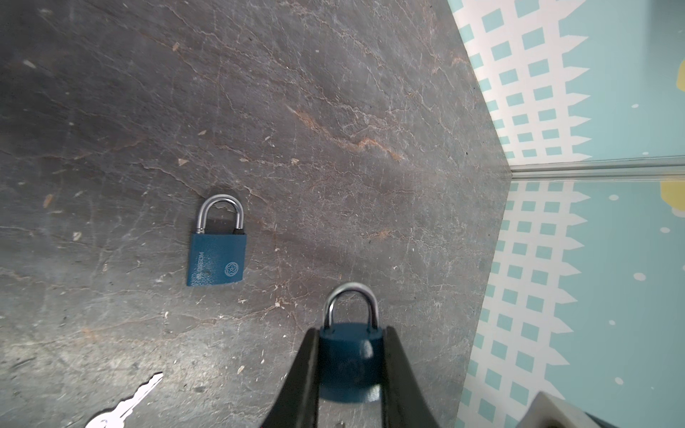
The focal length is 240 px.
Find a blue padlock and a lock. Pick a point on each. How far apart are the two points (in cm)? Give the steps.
Blue padlock: pixel (217, 251), depth ≈ 17.4 cm
Lock: pixel (350, 342), depth ≈ 8.1 cm
Offset in the image plane ≈ 9.6 cm
Depth offset = 17.4 - 8.1 = 9.3 cm
Distance = sqrt(offset in the image plane^2 + depth offset^2) = sqrt(9.6^2 + 9.3^2) = 13.4 cm
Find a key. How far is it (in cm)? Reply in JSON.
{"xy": [125, 409], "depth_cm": 15.5}
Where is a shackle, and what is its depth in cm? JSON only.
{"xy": [219, 198], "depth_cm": 17.9}
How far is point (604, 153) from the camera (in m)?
0.557
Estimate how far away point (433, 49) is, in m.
0.371
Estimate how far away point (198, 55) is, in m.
0.172
